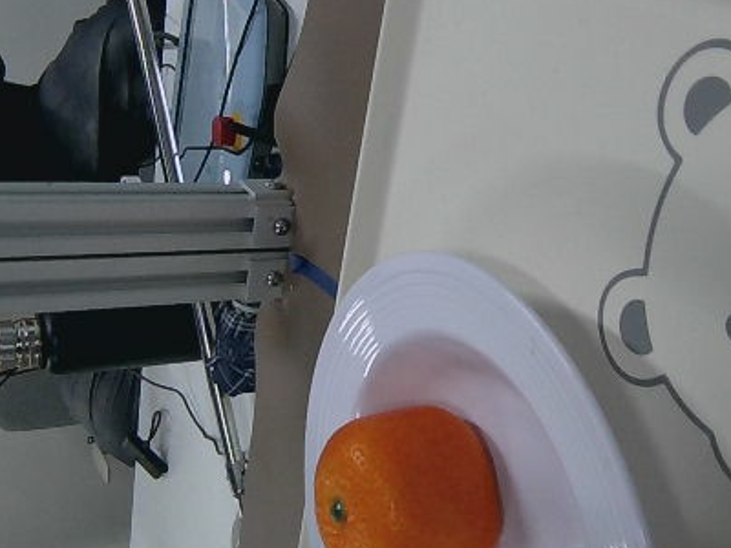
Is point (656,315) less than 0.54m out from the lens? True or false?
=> True
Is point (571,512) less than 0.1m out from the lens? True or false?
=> False
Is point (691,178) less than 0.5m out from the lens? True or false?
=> True
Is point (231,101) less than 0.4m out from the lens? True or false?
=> False
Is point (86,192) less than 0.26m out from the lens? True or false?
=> False
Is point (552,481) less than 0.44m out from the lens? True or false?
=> True
